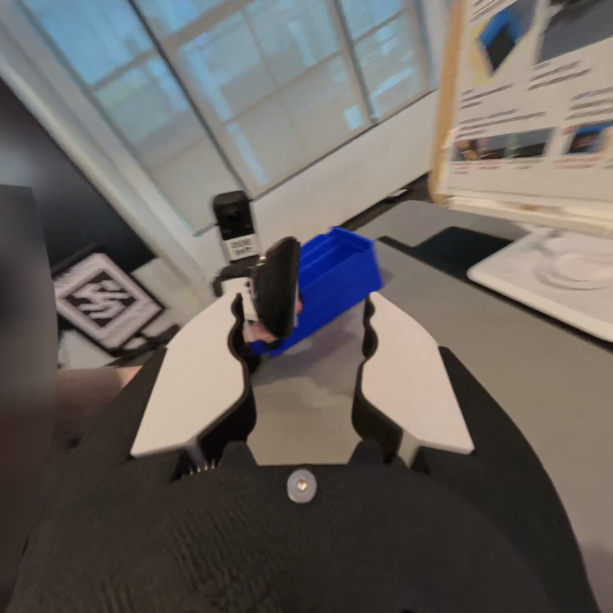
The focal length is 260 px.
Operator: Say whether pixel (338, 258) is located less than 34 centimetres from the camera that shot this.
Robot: No.
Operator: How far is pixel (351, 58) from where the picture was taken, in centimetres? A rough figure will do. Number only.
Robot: 246
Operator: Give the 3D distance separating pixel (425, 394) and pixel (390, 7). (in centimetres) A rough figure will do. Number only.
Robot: 367
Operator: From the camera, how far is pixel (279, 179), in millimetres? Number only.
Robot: 2778
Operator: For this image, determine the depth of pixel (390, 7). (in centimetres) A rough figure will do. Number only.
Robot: 236
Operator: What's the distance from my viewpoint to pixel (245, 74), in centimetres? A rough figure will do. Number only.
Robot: 234
